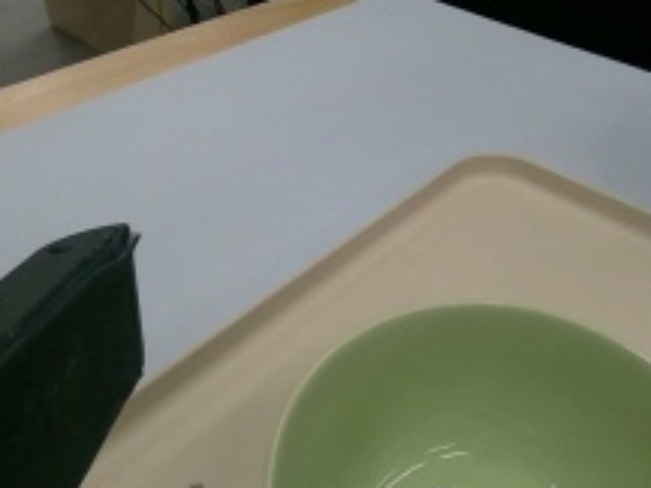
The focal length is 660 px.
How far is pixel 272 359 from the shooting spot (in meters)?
0.267

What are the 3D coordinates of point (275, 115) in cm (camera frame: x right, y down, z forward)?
(-3.1, -8.3, 42.1)

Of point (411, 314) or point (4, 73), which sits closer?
point (411, 314)

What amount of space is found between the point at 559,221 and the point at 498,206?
0.033 m

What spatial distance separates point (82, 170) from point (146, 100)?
8.3cm

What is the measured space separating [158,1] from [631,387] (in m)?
1.642

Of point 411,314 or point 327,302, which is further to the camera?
point 327,302

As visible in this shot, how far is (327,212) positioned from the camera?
34.6 centimetres

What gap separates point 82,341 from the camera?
0.077 metres

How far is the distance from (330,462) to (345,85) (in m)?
0.320

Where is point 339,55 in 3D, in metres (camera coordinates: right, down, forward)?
(0.011, -0.145, 0.497)

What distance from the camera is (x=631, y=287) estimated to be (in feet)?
1.003

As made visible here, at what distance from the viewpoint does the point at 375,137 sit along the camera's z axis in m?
0.406

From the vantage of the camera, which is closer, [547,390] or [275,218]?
[547,390]

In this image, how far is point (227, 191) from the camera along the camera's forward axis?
1.178 ft

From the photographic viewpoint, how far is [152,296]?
29.7 centimetres

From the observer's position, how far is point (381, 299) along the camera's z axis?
0.294 meters

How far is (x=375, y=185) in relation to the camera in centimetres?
36.6

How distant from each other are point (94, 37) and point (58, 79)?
1.516m

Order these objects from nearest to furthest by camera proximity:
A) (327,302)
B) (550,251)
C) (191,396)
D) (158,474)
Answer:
(158,474), (191,396), (327,302), (550,251)

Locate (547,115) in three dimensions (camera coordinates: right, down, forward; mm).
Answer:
(151, -87, 435)

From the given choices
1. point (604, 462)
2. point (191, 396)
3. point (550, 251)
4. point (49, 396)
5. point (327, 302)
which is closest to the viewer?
point (49, 396)

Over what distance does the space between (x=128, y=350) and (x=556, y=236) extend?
0.285 m
